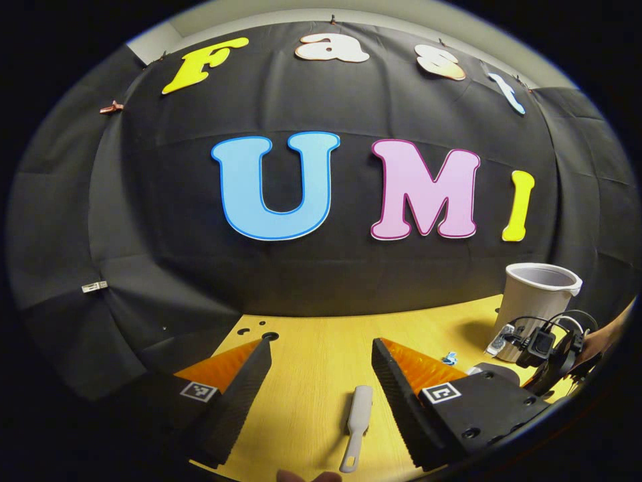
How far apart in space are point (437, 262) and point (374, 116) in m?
0.445

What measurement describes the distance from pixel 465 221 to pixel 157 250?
82.6 cm

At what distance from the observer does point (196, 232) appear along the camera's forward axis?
45.2cm

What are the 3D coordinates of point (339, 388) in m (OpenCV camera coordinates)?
(0.038, 0.347, 0.343)

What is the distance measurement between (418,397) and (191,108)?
65.9cm

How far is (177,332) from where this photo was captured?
1.630 feet

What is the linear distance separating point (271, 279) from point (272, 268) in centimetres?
3.8

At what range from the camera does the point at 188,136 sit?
380mm

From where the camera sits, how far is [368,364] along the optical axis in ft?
1.368

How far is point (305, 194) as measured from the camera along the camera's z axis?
16.72 inches

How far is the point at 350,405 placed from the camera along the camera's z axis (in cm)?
29.5

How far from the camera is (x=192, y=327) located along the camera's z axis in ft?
1.733

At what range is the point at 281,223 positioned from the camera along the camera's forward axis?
1.434 feet

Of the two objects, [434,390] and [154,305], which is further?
[154,305]

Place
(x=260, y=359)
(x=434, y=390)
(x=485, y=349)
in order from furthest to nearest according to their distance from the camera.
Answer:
(x=485, y=349), (x=260, y=359), (x=434, y=390)

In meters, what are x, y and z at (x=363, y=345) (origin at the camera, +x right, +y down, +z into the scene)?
(0.110, 0.305, 0.486)

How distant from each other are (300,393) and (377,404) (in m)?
0.157

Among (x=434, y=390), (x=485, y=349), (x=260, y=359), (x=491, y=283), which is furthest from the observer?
(x=491, y=283)

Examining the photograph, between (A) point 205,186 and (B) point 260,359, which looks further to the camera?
(A) point 205,186

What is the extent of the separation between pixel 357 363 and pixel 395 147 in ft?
1.868

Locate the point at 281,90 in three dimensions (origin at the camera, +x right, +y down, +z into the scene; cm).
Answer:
(-9.3, -40.3, 38.0)

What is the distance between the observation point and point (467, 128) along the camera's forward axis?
1.327ft

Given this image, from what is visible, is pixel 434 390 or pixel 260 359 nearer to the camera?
pixel 434 390
